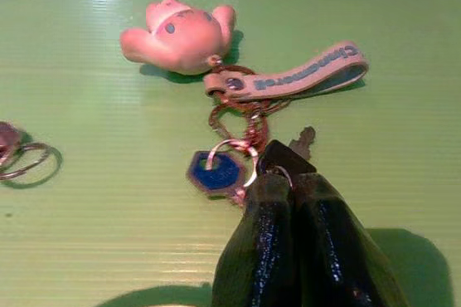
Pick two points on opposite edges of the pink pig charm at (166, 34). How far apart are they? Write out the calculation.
True size ≈ 4.4 cm
Edge pixels: (129, 29), (231, 43)
Size in pixels = √((231 − 129)² + (43 − 29)²) = 103 px
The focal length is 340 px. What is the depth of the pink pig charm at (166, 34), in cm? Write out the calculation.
Distance from the camera = focal length × true size ÷ size in pixels = 340 × 4.4 ÷ 103 = 14.5 cm
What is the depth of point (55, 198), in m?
0.123
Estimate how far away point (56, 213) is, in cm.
12.0
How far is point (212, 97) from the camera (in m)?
0.147
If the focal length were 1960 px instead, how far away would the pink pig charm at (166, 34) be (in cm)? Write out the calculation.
Distance from the camera = focal length × true size ÷ size in pixels = 1960 × 4.4 ÷ 103 = 83.7 cm
